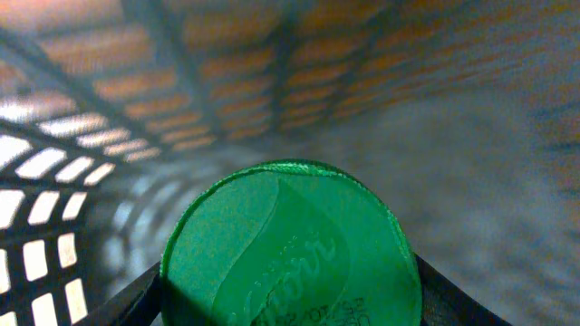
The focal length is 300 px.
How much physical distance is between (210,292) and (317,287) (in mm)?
25

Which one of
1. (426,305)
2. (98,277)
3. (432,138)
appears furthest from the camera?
(432,138)

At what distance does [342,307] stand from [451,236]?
169 millimetres

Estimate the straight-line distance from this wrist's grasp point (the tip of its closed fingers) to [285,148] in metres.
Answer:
0.112

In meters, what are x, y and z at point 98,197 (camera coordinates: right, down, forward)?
(-0.118, 0.021, 0.179)

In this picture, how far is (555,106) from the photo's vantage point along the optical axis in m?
0.207

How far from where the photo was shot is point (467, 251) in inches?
8.01

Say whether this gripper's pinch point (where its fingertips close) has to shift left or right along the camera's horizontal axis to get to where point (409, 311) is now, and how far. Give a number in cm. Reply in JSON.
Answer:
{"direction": "right", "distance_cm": 2.8}

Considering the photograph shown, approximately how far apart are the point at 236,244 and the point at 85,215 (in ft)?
0.500

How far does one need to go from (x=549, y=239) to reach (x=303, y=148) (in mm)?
189

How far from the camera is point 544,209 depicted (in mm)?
209

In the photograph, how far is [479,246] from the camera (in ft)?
0.670

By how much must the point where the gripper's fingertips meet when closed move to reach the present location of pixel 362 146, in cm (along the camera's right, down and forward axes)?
(4.9, -4.6, 10.6)

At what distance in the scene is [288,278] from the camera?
7.0cm

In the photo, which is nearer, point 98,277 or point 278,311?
point 278,311

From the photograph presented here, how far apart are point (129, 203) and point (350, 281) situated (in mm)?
168

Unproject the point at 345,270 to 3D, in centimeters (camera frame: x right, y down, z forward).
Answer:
(1.3, 2.5, 6.9)

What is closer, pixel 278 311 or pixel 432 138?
pixel 278 311

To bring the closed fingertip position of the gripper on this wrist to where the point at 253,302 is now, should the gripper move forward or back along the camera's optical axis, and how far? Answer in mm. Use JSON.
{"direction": "back", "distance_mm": 26}

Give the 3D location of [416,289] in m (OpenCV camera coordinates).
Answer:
(0.028, 0.029, 0.066)

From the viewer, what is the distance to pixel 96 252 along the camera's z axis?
0.179 m

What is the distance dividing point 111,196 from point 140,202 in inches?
0.67

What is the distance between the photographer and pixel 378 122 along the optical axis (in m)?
0.203

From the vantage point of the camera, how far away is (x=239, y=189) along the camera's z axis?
0.074 metres

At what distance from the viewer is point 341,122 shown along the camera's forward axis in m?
0.201

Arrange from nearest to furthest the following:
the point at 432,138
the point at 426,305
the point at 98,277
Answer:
1. the point at 426,305
2. the point at 98,277
3. the point at 432,138

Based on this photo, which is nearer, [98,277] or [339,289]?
[339,289]
